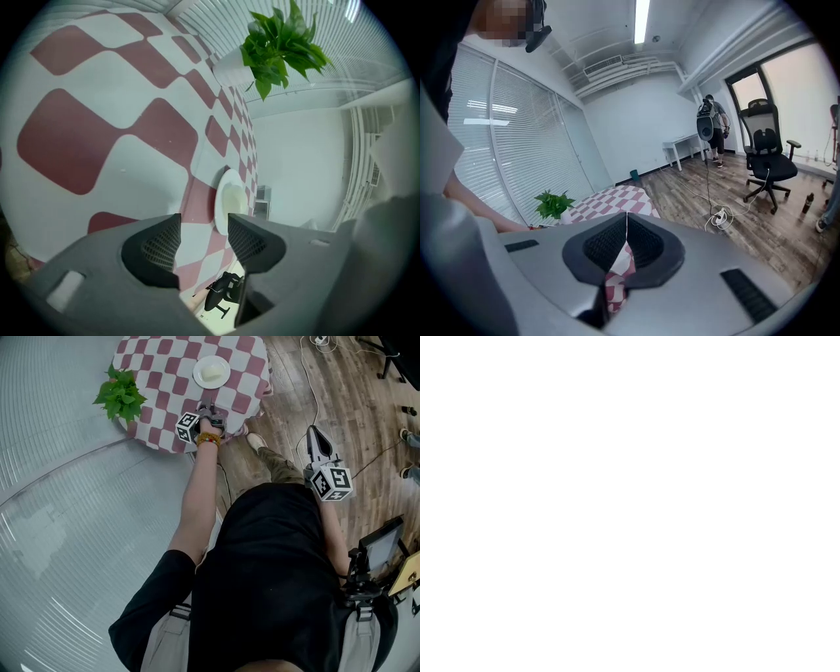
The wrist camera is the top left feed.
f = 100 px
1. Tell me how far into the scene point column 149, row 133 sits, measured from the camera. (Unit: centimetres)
approx. 9.3 centimetres
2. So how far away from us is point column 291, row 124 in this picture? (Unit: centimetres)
approx. 160.3 centimetres
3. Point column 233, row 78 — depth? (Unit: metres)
approx. 0.204 metres
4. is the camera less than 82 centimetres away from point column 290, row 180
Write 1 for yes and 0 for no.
0
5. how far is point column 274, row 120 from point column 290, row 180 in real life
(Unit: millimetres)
approx. 1476 millimetres
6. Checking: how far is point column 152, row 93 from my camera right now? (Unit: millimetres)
approx. 92 millimetres
